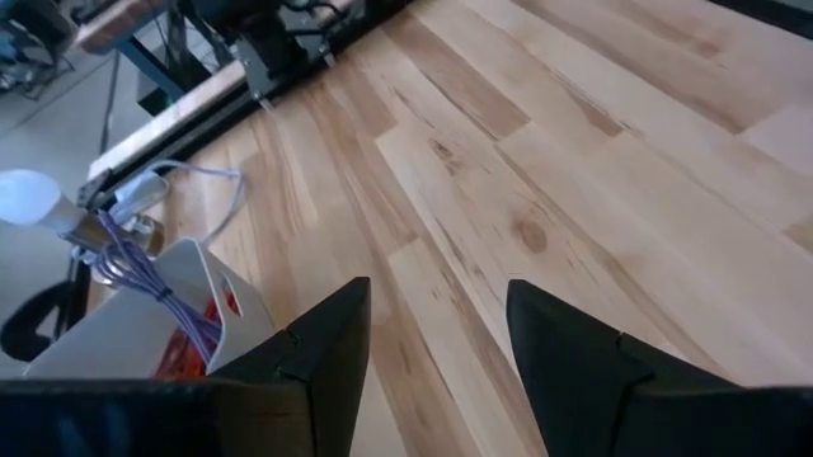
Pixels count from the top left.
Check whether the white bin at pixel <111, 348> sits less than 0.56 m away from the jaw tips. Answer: Yes.
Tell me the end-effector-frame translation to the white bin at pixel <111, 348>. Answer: 0.278 m to the left, 0.167 m down and 0.209 m forward.
